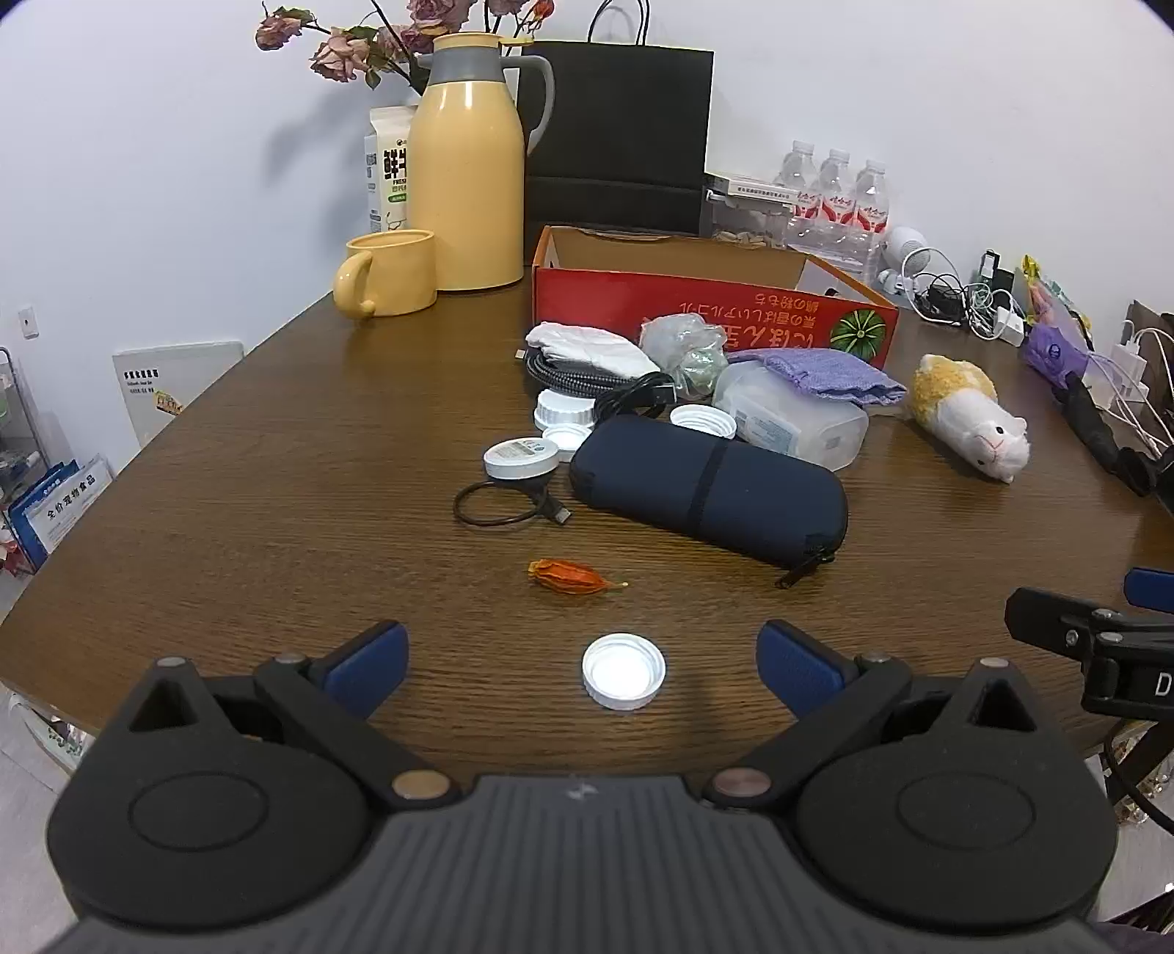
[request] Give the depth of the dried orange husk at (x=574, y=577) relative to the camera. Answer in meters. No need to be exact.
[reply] 0.22m
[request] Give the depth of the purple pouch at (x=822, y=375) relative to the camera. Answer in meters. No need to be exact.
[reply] 0.32m
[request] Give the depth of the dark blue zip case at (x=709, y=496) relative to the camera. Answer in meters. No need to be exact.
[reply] 0.25m
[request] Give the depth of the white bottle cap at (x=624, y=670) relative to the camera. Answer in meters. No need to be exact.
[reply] 0.19m
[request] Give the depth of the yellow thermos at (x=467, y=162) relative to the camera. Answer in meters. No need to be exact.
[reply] 0.50m
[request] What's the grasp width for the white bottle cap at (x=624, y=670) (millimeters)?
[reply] 31mm
